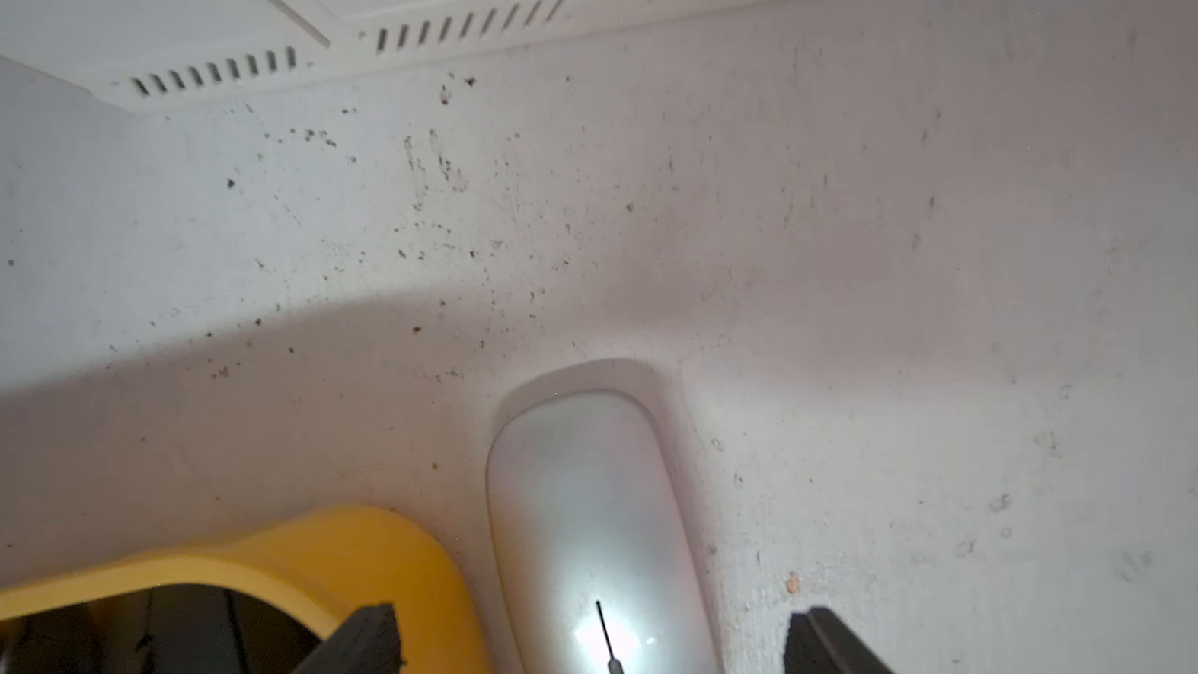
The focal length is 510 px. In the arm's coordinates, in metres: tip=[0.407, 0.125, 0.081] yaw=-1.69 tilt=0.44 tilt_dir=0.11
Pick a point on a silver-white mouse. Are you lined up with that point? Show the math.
Silver-white mouse: at (599, 578)
Going straight down, the gripper lands at: (626, 530)
Offset right in the picture ≈ -0.008 m
Offset up in the picture ≈ -0.012 m
Picture right, in the arm's axes = (cos(yaw), sin(yaw)) = (cos(-1.69), sin(-1.69)) = (-0.119, -0.993)
Picture up, in the arm's axes = (-sin(yaw), cos(yaw)) = (0.993, -0.119)
Move = offset right × picture right + offset up × picture up = -0.008 × (-0.119, -0.993) + (-0.012) × (0.993, -0.119) = (-0.011, 0.009) m
New position = tip + move = (0.407, 0.125) + (-0.011, 0.009) = (0.396, 0.134) m
Length of the move = √((-0.011)² + 0.009²) = 0.014 m
Lined up (within 0.02 m)? 0.014 < 0.02, so yes
